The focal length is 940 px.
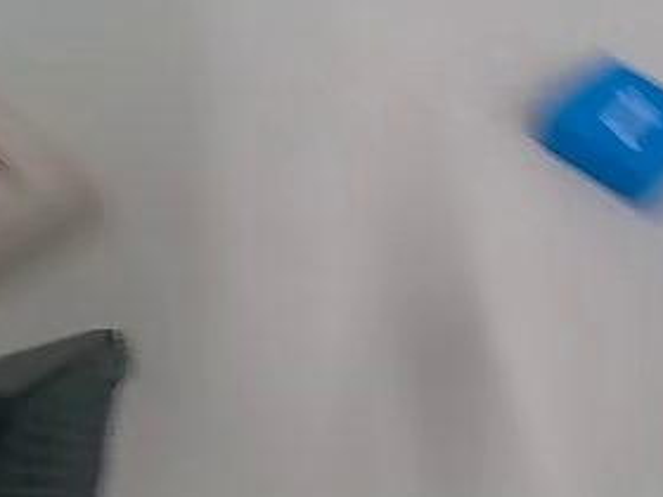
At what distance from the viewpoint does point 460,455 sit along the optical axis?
17.1 centimetres

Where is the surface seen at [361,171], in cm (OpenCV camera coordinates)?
(0.7, -1.7, 21.3)

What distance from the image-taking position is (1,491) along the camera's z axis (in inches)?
2.73

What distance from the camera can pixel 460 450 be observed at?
0.564ft

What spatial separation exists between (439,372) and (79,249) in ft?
0.25

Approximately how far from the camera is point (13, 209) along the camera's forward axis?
0.19m

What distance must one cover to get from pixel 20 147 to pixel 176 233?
0.119 ft

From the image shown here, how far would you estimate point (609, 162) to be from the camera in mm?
211

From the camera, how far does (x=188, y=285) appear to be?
0.621 feet

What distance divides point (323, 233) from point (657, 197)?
0.08 metres

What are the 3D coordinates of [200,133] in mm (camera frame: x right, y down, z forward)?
(-29, -26, 214)

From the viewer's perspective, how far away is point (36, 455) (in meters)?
0.08

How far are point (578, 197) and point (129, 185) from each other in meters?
0.10

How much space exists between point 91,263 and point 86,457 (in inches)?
4.13

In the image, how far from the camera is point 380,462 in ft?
0.56

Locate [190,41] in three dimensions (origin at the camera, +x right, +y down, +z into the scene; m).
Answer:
(-0.034, -0.051, 0.234)

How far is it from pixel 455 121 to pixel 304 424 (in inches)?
3.54

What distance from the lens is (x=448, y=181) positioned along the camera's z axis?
21.4 cm
